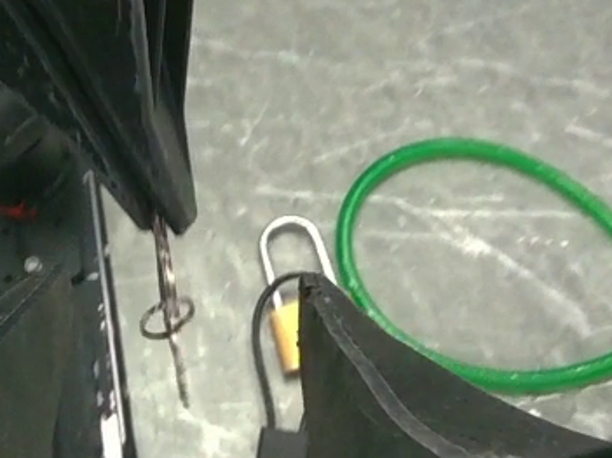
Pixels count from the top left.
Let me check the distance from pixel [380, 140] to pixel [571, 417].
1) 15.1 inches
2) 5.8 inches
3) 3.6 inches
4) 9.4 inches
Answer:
4
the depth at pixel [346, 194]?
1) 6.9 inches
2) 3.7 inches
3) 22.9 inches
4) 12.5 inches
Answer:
3
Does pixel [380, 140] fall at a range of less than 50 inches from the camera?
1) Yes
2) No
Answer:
1
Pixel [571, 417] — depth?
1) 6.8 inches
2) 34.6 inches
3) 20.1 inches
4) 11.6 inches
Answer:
3
